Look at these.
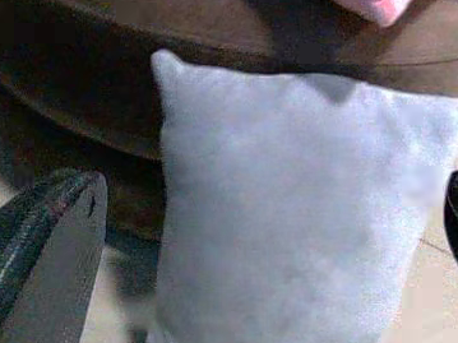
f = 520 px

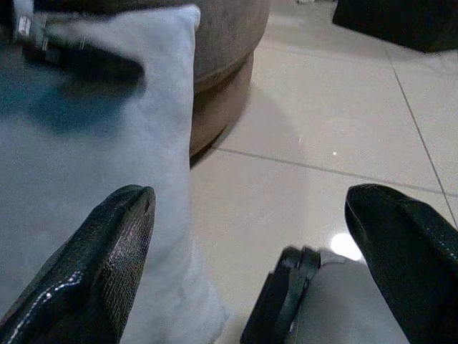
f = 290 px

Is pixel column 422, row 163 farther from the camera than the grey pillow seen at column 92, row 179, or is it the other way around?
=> My answer is pixel column 422, row 163.
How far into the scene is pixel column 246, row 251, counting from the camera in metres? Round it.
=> I'd estimate 0.46 m.
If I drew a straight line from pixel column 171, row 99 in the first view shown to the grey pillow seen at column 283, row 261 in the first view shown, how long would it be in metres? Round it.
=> Best guess: 0.16 m.
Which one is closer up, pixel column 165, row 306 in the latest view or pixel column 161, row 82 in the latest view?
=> Going with pixel column 161, row 82 in the latest view.
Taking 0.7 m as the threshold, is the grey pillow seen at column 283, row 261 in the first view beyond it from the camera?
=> no
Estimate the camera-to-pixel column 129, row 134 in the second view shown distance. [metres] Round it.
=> Close to 0.21 m.
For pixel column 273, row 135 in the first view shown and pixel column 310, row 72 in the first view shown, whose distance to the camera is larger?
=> Pixel column 310, row 72 in the first view shown.
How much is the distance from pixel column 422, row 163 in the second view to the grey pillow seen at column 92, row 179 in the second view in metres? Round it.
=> Straight line: 0.71 m.
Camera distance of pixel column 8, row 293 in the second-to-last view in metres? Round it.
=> I'd estimate 0.06 m.
